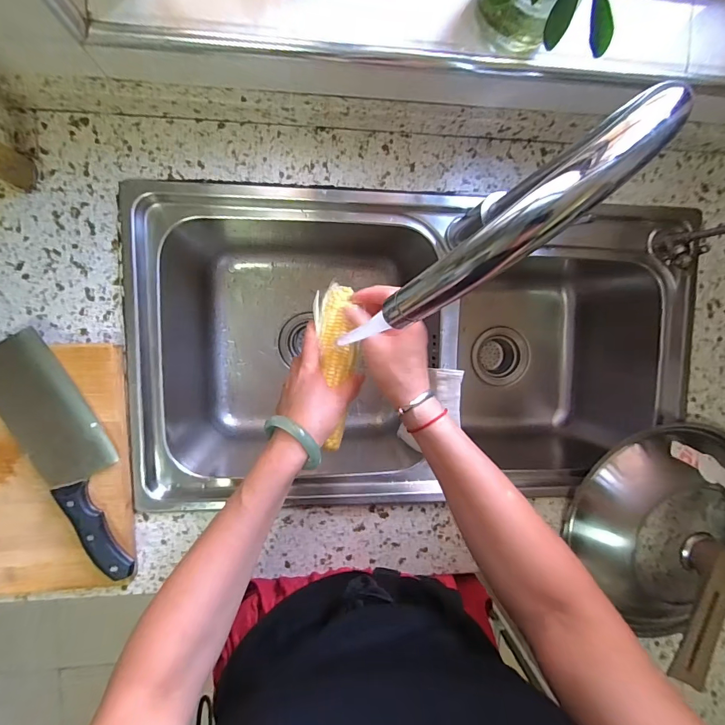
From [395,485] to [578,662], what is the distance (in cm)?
29.2

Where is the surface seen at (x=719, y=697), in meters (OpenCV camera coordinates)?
(0.568, 0.532, 0.636)

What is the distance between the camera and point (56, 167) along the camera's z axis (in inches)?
17.85

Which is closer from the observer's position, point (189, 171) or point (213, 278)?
point (189, 171)

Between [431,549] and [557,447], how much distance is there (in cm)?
34.3

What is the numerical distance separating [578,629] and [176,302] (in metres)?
0.56

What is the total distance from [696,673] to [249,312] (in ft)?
2.54

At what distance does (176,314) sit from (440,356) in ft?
1.20

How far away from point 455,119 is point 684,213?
0.34 m

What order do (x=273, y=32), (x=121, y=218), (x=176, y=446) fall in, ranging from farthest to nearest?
(x=176, y=446) > (x=121, y=218) > (x=273, y=32)

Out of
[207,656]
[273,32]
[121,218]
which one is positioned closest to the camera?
[207,656]

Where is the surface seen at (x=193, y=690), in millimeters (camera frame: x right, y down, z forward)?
(-130, 252, 307)

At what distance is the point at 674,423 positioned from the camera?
1.880 ft

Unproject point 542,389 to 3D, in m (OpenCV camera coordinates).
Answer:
(0.356, 0.053, 0.790)

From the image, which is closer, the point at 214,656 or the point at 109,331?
the point at 214,656

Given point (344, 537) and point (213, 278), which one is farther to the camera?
point (213, 278)

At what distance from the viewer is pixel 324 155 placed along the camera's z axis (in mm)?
486

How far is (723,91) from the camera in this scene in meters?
0.44

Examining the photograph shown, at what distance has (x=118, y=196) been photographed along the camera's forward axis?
18.19 inches

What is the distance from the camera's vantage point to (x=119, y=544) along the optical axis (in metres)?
0.47

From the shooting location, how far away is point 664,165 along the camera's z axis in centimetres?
53.2

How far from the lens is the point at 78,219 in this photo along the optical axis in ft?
1.52

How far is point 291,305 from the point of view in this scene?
2.287 ft
